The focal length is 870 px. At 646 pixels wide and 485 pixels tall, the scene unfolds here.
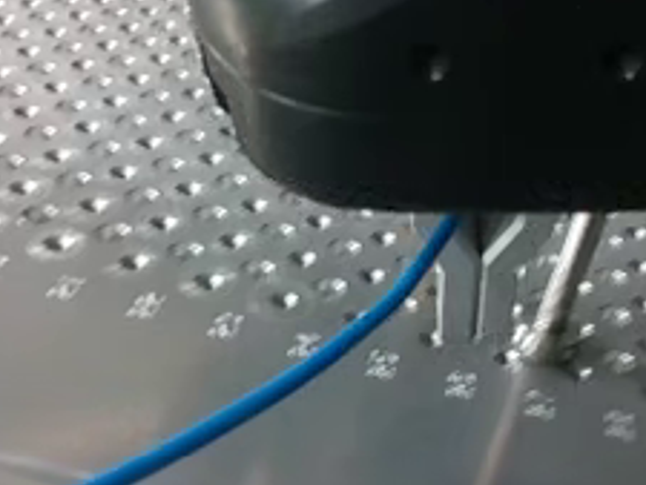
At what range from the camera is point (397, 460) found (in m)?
0.189

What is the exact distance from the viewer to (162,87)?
1.042ft

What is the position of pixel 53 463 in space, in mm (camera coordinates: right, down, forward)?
(-53, 44, 178)

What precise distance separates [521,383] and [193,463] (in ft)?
0.274

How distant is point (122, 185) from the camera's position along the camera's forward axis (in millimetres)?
263

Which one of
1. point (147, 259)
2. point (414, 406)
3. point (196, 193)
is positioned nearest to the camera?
point (414, 406)

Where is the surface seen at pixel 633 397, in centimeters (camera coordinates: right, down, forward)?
(7.9, 4.0, 21.6)

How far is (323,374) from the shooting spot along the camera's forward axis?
20.8 centimetres

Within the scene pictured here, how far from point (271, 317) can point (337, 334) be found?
1.9 cm

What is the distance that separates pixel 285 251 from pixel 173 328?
4.5cm

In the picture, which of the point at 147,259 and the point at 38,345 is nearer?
the point at 38,345

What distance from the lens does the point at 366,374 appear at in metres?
0.210

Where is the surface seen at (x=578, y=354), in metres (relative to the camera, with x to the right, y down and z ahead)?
(0.068, 0.030, 0.227)

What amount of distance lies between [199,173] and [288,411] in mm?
102

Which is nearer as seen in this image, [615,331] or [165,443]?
[165,443]

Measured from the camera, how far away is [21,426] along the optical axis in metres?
0.185

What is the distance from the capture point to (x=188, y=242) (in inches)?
9.62

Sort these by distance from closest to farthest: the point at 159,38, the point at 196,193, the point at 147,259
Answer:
the point at 147,259 → the point at 196,193 → the point at 159,38

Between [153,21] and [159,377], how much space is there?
0.205m

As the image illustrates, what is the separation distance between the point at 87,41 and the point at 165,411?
191mm

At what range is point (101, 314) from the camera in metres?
0.216

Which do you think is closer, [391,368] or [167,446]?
[167,446]

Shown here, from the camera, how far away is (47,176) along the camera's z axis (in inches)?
10.30
